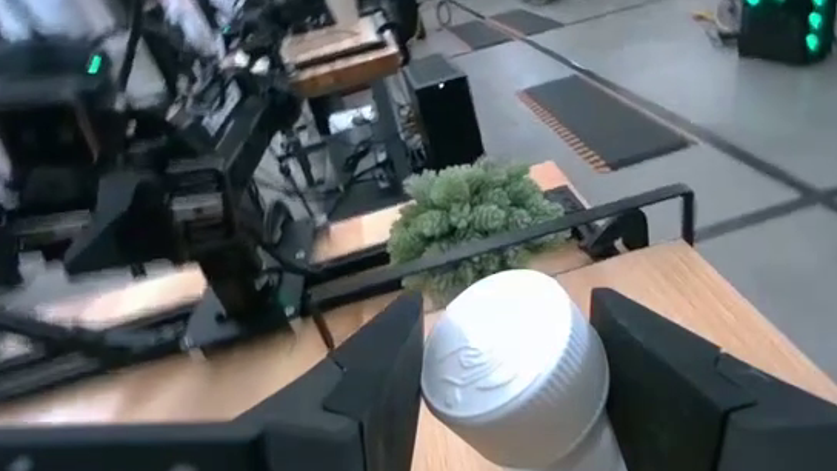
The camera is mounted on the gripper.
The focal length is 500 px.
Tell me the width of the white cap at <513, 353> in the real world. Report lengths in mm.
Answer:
33mm
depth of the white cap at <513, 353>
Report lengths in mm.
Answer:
83mm
